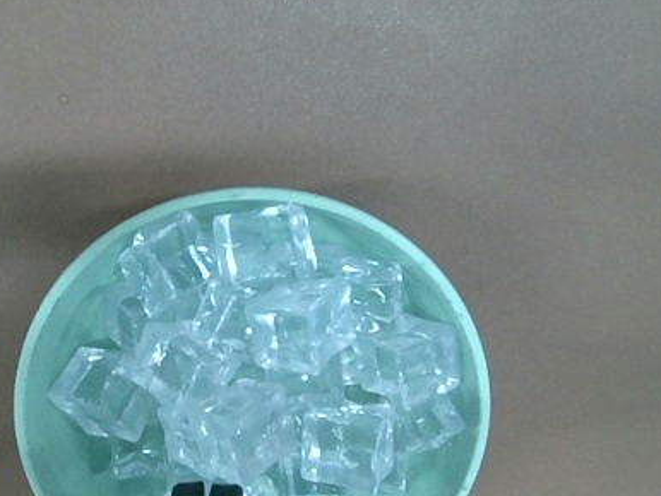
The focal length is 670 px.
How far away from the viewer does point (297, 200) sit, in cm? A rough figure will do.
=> 17 cm
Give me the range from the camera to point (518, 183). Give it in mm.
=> 233 mm
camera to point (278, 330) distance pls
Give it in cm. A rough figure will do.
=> 18 cm
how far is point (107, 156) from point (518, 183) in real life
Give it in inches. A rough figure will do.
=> 5 in
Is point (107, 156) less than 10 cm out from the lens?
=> no
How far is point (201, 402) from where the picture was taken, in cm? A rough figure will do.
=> 18 cm
